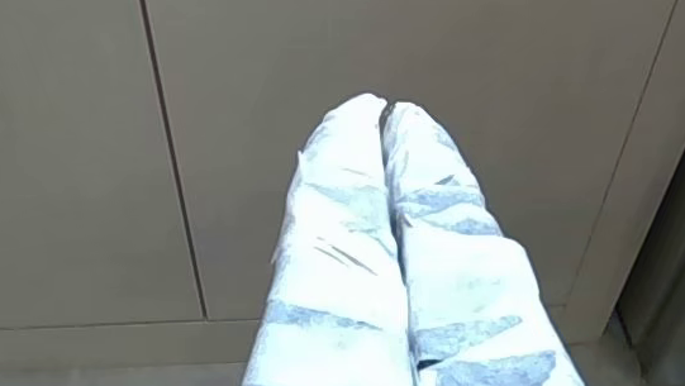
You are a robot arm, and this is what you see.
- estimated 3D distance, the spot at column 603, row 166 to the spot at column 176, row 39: 48.1 cm
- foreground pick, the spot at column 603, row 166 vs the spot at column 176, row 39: The spot at column 176, row 39
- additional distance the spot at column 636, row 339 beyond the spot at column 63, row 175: 28.7 cm
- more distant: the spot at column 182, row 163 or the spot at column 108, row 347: The spot at column 108, row 347
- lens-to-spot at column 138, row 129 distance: 82.9 cm
